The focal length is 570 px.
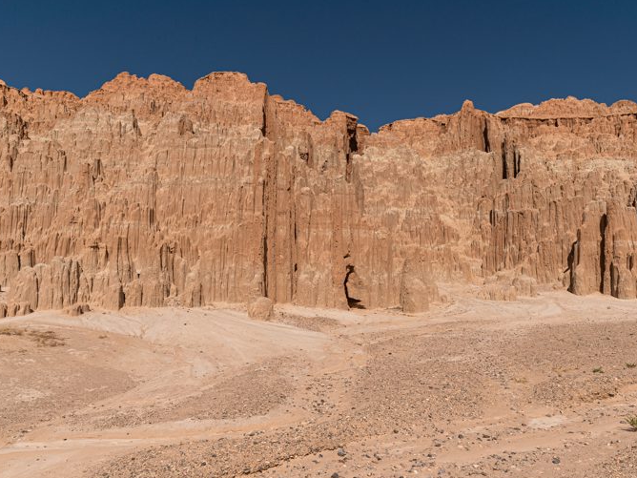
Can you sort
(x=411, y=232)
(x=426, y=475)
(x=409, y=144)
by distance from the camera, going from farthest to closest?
(x=409, y=144) > (x=411, y=232) > (x=426, y=475)

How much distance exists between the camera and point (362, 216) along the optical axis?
148 feet

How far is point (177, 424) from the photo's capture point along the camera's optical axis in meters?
14.9

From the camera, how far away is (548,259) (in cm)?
5493

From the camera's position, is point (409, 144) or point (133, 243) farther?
point (409, 144)

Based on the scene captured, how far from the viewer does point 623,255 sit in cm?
4750

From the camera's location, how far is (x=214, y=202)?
40.3 metres

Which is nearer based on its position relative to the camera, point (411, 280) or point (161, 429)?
point (161, 429)

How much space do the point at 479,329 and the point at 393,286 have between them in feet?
42.6

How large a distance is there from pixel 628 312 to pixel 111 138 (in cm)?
4029

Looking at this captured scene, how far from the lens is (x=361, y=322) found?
36.5m

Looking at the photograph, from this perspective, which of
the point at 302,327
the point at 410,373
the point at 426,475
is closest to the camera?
the point at 426,475

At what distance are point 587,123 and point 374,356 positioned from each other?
201 ft

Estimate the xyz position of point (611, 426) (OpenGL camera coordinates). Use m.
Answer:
(6.29, -4.02, -12.48)

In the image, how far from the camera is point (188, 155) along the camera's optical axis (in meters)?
42.1

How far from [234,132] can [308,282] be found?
53.6 feet

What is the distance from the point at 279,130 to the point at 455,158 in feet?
71.6

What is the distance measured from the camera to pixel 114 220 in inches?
1479

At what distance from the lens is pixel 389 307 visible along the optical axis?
138ft

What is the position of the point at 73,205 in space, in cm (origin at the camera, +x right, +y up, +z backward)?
(-1781, 243, -4088)

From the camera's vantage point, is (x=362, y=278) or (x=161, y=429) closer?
(x=161, y=429)

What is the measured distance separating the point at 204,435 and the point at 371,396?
517cm

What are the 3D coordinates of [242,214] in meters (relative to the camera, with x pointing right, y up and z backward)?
(-5.42, 1.76, -40.35)
